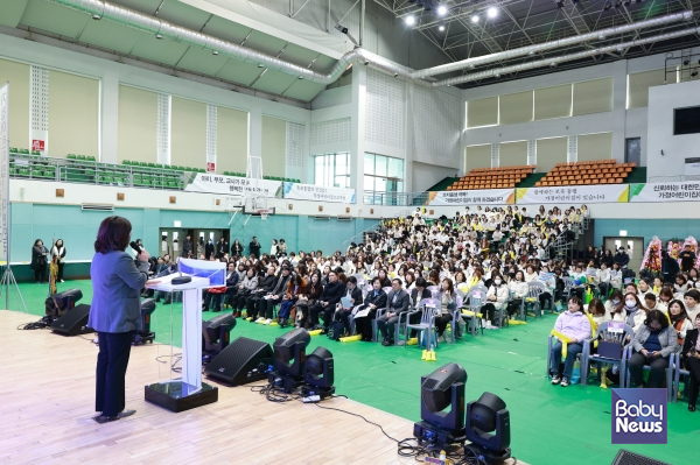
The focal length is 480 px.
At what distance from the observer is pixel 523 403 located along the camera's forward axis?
5.66 m

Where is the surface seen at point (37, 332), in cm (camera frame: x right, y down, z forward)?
(-528, 170, 809)

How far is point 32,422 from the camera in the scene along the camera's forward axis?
4391 millimetres

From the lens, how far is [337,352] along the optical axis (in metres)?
8.03

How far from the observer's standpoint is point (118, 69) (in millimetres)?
20156

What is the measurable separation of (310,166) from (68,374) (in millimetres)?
22752

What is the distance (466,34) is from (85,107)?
64.9 ft

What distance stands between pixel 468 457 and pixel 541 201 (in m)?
20.0

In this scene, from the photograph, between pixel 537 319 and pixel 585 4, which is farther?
pixel 585 4

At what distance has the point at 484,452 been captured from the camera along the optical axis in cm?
386

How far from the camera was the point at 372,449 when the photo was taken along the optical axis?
4086 mm

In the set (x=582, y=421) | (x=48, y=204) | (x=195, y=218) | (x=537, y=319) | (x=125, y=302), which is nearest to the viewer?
(x=125, y=302)

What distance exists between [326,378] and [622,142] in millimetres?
24706

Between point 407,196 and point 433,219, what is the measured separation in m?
2.77

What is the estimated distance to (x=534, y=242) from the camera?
18156mm

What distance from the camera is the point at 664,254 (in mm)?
16031

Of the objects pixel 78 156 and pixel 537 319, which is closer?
pixel 537 319

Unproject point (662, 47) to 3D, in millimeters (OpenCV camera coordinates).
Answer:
(15500, -9213, 23766)

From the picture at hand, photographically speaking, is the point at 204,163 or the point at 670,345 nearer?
the point at 670,345

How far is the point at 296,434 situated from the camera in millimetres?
4340

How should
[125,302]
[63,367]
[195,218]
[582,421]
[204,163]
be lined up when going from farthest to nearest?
[204,163]
[195,218]
[63,367]
[582,421]
[125,302]

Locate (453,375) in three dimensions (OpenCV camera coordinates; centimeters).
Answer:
(91, 126, 420)

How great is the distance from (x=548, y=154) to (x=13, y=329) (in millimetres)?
26185
